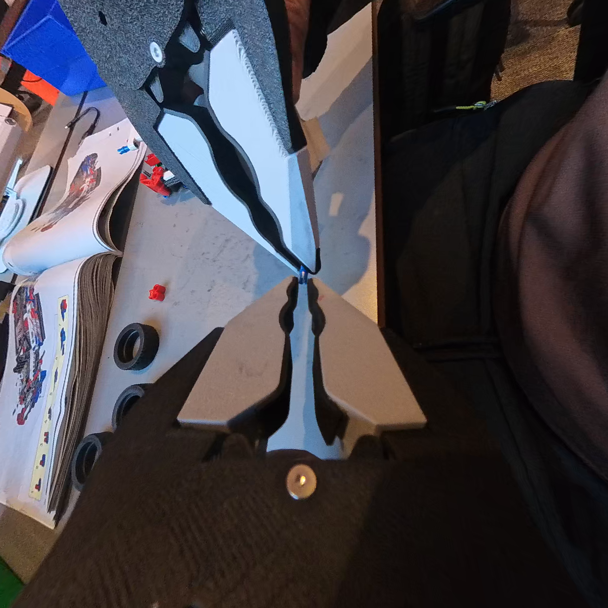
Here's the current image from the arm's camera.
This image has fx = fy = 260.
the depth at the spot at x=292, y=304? Around 4.8 inches
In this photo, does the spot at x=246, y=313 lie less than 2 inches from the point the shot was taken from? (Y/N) N
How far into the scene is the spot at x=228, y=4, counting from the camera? Around 3.2 inches
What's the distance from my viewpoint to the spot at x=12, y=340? Around 13.1 inches
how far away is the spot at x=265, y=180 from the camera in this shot Around 4.6 inches
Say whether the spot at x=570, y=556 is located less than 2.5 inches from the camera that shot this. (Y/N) N
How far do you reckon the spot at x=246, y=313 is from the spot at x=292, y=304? Around 1.1 inches
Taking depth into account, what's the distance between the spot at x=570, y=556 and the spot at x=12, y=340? Around 22.8 inches
